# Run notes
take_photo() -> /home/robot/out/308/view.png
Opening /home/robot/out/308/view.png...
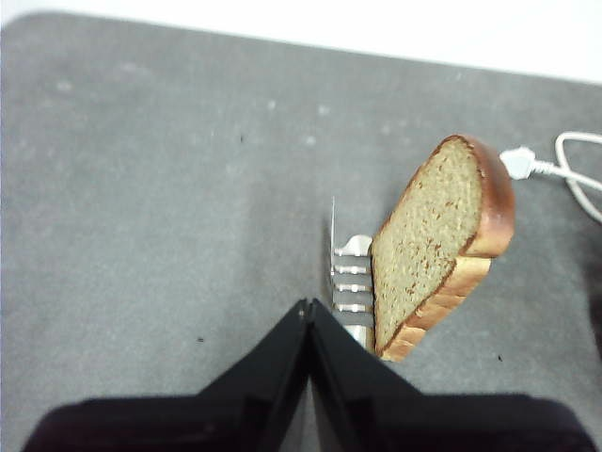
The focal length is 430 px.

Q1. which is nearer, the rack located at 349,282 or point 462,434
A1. point 462,434

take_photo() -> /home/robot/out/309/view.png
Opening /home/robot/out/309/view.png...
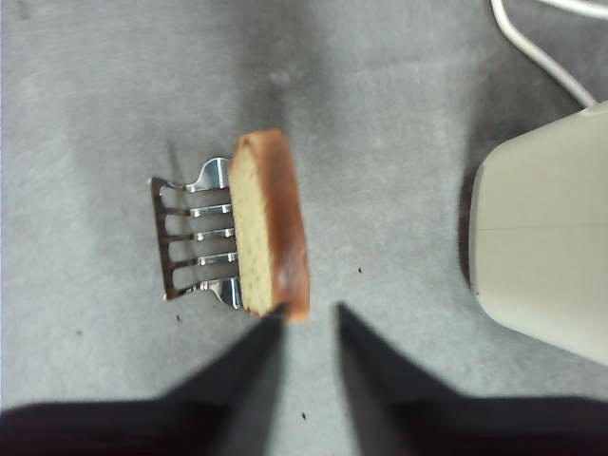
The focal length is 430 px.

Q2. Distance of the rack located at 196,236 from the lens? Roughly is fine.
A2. approximately 341 millimeters

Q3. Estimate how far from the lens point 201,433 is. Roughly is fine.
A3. approximately 68 millimeters

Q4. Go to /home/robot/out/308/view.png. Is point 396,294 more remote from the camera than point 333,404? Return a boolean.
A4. true

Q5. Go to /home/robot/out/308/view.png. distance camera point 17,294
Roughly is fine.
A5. approximately 299 millimeters

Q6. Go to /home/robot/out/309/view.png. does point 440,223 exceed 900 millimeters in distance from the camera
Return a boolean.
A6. false

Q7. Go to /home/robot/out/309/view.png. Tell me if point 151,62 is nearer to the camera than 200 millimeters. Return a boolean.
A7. false

